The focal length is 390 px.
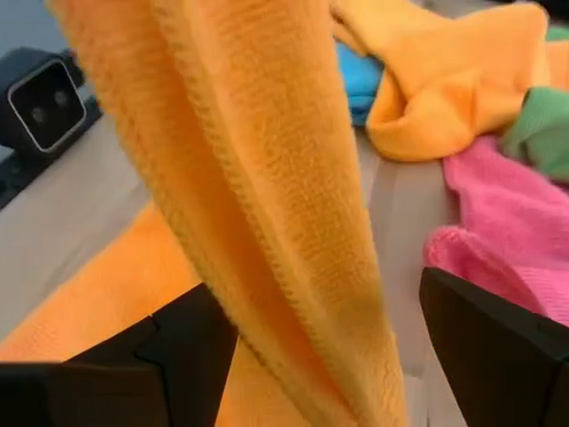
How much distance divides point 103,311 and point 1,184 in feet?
0.369

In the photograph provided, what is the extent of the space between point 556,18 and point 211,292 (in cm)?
56.2

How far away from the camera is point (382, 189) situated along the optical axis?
25.3 cm

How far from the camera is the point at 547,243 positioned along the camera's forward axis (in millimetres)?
200

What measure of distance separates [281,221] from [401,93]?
22.5cm

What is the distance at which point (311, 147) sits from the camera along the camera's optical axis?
0.255 ft

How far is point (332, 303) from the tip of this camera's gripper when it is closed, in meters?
0.016

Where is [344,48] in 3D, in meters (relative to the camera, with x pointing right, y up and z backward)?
(0.047, 0.128, -0.296)

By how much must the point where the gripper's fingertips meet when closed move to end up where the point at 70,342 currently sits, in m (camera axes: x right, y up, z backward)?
(-0.110, -0.038, -0.064)

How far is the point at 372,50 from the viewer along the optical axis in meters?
0.283

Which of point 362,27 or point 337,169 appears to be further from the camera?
point 362,27

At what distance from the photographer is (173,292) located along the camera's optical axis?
0.624ft

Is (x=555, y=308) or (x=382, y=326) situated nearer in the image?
(x=382, y=326)

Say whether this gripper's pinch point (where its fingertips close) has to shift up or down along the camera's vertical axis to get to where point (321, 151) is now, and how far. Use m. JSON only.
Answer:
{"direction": "up", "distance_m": 0.032}

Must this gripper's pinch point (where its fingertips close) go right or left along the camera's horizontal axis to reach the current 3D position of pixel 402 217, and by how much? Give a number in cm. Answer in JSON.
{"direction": "right", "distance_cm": 5.9}

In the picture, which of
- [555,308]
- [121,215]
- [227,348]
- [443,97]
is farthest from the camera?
[443,97]

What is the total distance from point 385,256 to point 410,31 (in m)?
0.184

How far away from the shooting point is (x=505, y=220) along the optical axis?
0.215 metres

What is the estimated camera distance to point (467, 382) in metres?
0.082

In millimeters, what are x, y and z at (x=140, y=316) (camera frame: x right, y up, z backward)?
(-67, -48, -182)

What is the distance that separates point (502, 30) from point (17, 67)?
321 mm

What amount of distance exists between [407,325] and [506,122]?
0.562ft

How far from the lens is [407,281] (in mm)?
212

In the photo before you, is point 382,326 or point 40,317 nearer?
point 382,326

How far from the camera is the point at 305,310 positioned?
8.8cm

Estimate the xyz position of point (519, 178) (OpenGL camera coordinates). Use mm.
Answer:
(151, 22, -238)

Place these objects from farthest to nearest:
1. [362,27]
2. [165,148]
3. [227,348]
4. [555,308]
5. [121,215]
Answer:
[362,27], [121,215], [555,308], [227,348], [165,148]
